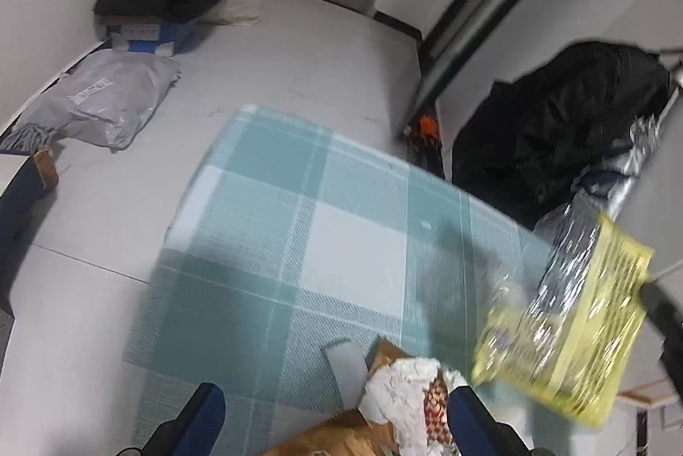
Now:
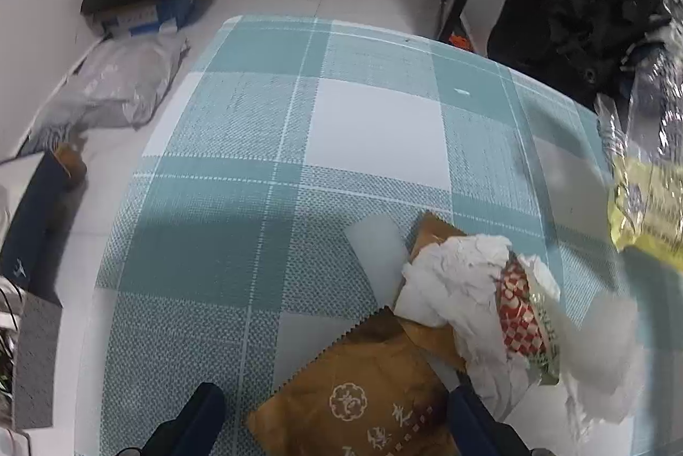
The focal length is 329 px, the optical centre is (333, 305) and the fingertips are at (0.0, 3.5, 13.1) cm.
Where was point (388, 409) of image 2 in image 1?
out of view
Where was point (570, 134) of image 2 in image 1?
[505, 265]
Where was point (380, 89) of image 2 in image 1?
[363, 219]
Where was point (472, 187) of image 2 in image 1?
[418, 315]
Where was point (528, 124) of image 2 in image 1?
[472, 256]
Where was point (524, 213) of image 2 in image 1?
[454, 336]
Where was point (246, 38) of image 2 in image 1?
[260, 137]
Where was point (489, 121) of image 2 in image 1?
[442, 253]
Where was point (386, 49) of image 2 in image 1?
[373, 174]
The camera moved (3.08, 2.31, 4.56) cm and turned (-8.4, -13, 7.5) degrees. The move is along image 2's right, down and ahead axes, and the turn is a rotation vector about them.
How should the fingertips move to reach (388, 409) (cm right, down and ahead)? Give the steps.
In image 1: out of view, so can't triangulate
Depth by eye: about 9.8 cm
Right of the camera: about 1.7 cm
Down from the camera: about 3.3 cm
Offset = (right, down, depth) - fingertips = (1.7, 3.3, 9.8) - (0.0, 3.5, 13.1) = (1.7, -0.2, -3.3) cm
Between the fingers? maybe
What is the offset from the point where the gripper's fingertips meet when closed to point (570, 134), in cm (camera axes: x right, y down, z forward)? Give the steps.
In image 1: (505, 265)
Lens distortion: too large to triangulate
Depth by eye: about 16.1 cm
Right of the camera: about 16.6 cm
Down from the camera: about -11.9 cm
Offset = (right, down, depth) - fingertips = (16.6, -11.9, 16.1) - (0.0, 3.5, 13.1) = (16.6, -15.4, 3.0) cm
Between the fingers? no
